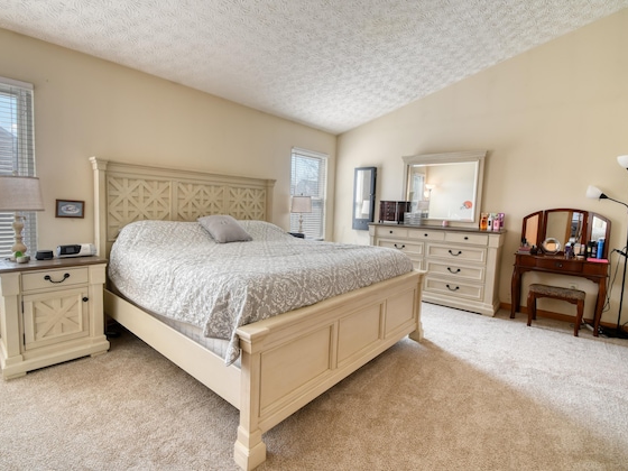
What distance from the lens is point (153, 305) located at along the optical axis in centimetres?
209

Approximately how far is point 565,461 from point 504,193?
3.12m

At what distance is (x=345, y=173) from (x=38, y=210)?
4.12 meters

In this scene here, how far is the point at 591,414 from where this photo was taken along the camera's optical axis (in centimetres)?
208

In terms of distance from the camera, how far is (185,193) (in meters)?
3.43

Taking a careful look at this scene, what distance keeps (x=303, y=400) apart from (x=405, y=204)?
339cm

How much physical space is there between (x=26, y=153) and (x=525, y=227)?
501cm

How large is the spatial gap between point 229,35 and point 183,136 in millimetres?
1173

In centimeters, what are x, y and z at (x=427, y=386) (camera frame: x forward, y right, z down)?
(229, 77, 103)

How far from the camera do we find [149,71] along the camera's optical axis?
3.09 meters

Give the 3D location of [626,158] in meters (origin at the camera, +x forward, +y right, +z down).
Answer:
(3.22, 2.91, -0.72)

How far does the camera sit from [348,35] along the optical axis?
2964 mm

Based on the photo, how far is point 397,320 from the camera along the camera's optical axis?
2.76 metres

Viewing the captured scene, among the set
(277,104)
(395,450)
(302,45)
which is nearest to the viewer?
(395,450)

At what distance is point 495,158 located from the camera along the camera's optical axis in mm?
4149

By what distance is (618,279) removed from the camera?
3558mm

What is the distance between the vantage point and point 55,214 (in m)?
2.66

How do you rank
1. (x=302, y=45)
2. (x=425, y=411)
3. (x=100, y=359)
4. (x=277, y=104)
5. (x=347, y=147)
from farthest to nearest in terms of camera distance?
(x=347, y=147)
(x=277, y=104)
(x=302, y=45)
(x=100, y=359)
(x=425, y=411)

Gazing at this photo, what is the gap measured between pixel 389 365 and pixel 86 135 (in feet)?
10.4

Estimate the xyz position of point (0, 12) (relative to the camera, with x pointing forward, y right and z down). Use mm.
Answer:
(2187, -2173, -1542)

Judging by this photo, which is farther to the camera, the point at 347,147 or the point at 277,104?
the point at 347,147

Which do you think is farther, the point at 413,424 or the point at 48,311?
the point at 48,311

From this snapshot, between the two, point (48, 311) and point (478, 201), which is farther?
point (478, 201)
